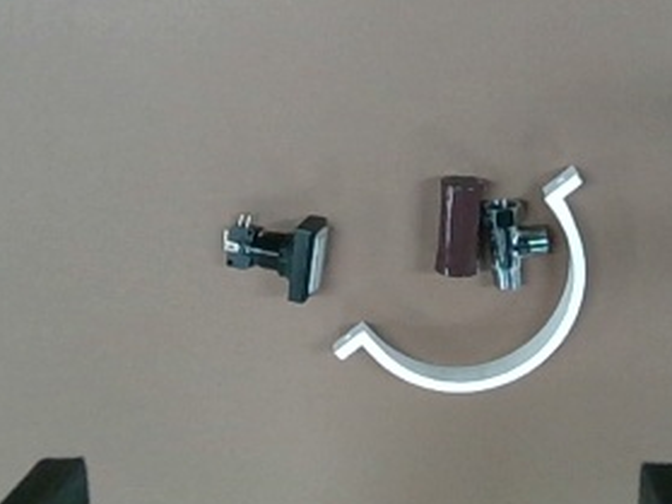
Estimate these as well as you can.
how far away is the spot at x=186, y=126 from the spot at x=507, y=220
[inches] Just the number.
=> 8.5
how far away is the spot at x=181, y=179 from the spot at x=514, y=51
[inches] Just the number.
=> 9.1
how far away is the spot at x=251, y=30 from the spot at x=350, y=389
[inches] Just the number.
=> 9.9
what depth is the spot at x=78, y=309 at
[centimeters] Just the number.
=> 65.4
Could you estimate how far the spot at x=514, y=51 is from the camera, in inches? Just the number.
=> 22.7
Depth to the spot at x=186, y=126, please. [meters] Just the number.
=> 0.609
